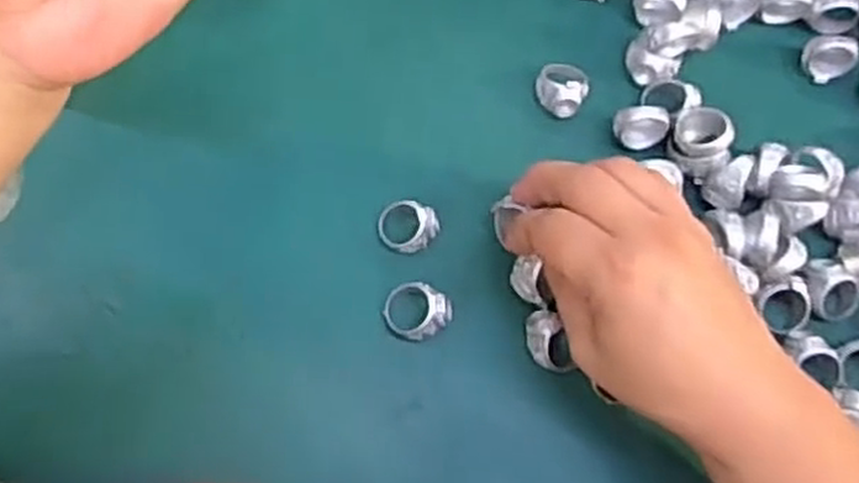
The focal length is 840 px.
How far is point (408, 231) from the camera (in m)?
0.383
